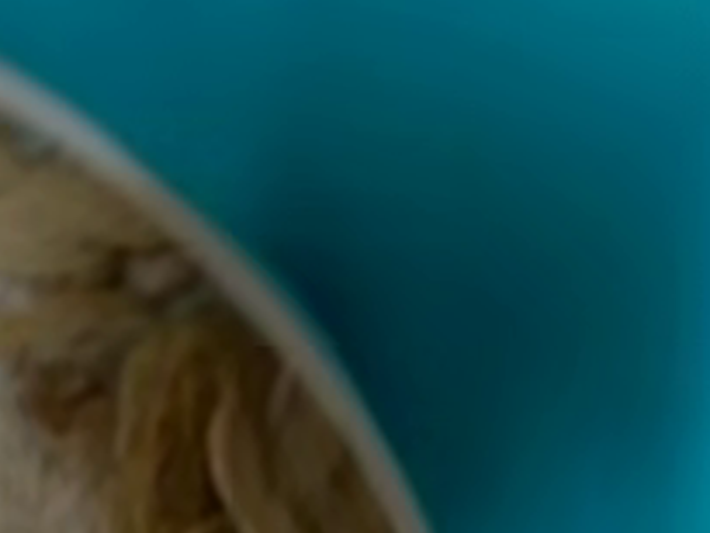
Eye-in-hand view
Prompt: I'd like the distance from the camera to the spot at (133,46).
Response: Approx. 11.2 centimeters

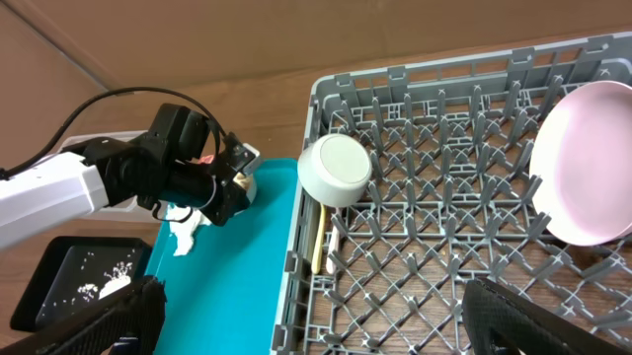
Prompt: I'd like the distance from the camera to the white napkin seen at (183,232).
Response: Approx. 62.4 centimeters

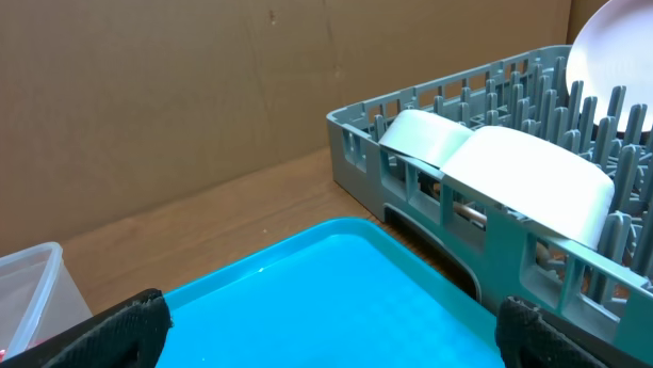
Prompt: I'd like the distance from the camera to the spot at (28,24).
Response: Approx. 42.4 centimeters

